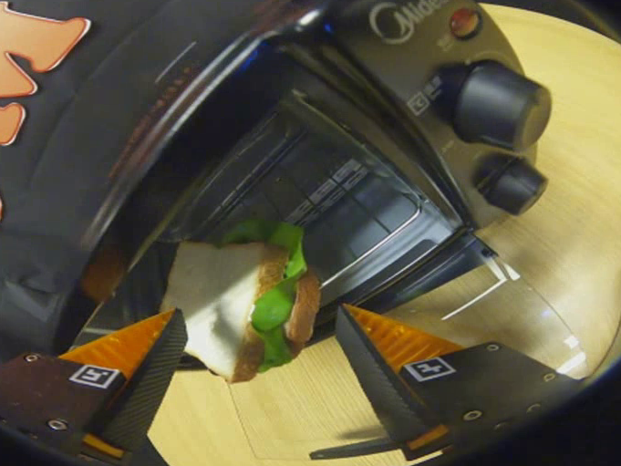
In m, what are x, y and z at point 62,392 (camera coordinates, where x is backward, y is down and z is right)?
(-0.050, 0.056, -0.066)

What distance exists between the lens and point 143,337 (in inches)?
4.16

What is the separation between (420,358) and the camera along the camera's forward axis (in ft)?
0.32

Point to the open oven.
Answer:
(341,171)

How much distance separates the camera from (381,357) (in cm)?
9.9

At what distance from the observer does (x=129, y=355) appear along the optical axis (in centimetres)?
9.0

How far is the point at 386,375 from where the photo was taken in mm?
88

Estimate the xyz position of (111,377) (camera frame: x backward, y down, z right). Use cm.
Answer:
(-6.7, 5.4, -5.8)

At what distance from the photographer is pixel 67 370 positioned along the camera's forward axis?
62 millimetres

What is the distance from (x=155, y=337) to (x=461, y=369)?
11.9 centimetres

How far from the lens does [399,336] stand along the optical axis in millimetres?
115

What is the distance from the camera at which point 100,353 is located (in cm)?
8.5
